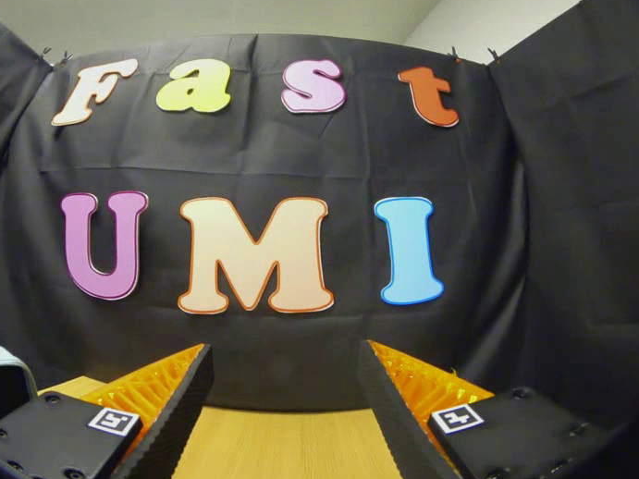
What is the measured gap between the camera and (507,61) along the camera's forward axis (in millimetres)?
823

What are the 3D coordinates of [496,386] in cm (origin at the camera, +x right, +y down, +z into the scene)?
(66.9, 63.1, 81.9)

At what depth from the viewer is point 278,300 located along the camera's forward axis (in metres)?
0.692

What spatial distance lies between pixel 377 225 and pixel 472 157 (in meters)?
0.441

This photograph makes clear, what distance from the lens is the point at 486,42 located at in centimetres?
107.8

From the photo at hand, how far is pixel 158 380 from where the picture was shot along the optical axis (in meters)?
0.103

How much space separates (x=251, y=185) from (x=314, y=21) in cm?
213.6

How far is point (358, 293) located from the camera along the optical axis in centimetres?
73.0

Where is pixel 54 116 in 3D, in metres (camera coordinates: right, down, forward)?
(-0.904, -0.461, 0.613)

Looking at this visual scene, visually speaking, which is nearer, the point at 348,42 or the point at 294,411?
the point at 294,411

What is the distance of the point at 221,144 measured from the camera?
73.0cm

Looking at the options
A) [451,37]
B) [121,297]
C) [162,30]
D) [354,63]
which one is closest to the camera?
[121,297]

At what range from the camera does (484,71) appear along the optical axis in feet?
3.051

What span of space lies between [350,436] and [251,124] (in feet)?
3.193

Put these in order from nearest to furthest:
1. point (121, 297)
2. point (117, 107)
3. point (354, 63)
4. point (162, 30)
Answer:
point (121, 297), point (117, 107), point (354, 63), point (162, 30)

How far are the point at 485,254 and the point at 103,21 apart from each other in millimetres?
3119

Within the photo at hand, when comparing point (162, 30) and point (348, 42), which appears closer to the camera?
point (348, 42)

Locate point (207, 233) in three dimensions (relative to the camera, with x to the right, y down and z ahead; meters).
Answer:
(-0.266, -0.013, 0.669)

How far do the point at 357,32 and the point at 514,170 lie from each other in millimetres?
2061

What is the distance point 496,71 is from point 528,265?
0.904 m

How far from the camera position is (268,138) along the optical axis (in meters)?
0.764

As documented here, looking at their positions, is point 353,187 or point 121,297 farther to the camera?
point 353,187

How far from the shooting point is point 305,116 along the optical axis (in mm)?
793
